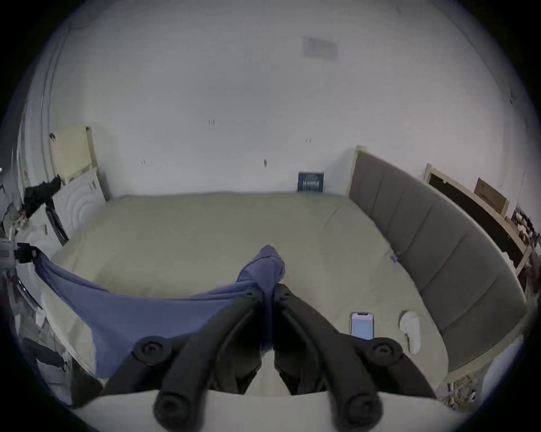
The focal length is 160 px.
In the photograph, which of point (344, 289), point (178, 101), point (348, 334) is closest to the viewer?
point (348, 334)

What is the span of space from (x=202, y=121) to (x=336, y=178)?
3.198 ft

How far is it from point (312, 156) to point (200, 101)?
2.695 ft

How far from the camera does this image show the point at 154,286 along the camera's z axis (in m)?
0.451

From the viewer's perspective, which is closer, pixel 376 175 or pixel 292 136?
pixel 376 175

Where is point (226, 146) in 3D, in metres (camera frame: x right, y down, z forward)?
(-0.281, -0.450, 0.945)

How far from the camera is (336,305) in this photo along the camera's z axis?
16.31 inches

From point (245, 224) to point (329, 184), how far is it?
656 mm

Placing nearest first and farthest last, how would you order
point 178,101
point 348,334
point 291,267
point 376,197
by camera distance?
point 348,334, point 291,267, point 376,197, point 178,101

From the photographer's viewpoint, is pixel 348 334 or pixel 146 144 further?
pixel 146 144

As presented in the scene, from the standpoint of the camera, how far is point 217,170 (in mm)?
1024

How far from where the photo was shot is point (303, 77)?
2.354 ft

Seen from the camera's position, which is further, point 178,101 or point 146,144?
point 146,144

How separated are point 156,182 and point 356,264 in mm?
1425

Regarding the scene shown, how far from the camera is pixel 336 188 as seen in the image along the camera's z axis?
107.4cm

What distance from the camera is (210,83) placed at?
0.726 m

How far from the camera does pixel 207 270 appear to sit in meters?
0.544

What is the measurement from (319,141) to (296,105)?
277 millimetres

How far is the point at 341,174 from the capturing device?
1020mm

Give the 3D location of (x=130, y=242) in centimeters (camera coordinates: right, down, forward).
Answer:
(-76.3, 14.0, 65.0)

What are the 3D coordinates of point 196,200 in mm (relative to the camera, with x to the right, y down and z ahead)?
(-544, -118, 1089)

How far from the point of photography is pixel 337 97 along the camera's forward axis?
2.517 feet

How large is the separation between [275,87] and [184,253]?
1023mm
